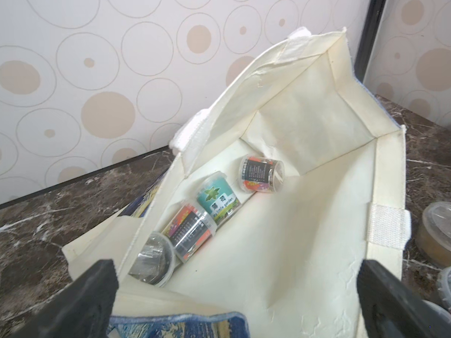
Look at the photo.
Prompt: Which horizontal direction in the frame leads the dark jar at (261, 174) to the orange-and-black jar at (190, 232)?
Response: left

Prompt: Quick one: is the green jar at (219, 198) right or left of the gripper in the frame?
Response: left

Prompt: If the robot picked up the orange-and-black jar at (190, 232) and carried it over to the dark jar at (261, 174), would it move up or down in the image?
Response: up

